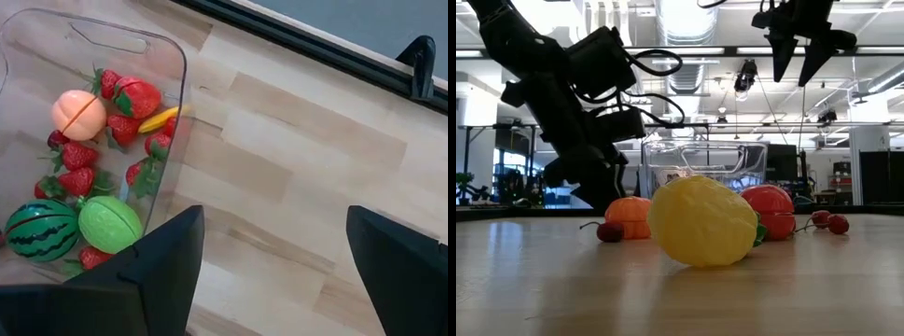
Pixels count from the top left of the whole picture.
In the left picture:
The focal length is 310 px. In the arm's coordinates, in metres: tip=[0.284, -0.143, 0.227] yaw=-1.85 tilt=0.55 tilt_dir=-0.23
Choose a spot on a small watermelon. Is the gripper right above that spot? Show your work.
Small watermelon: pixel (42, 231)
Spot straight below the gripper: (270, 223)
Offset right in the picture ≈ -0.212 m
Offset up in the picture ≈ -0.010 m
Picture right, in the arm's axes = (cos(yaw), sin(yaw)) = (cos(-1.85), sin(-1.85)) = (-0.276, -0.961)
Picture up, in the arm's axes = (-sin(yaw), cos(yaw)) = (0.961, -0.276)
Move = offset right × picture right + offset up × picture up = -0.212 × (-0.276, -0.961) + (-0.010) × (0.961, -0.276) = (0.049, 0.206) m
Target = tip + move = (0.284, -0.143) + (0.049, 0.206) = (0.333, 0.063) m
Length of the move = √(0.049² + 0.206²) = 0.212 m
Lined up (within 0.02 m)? 0.212 ≥ 0.02, so no
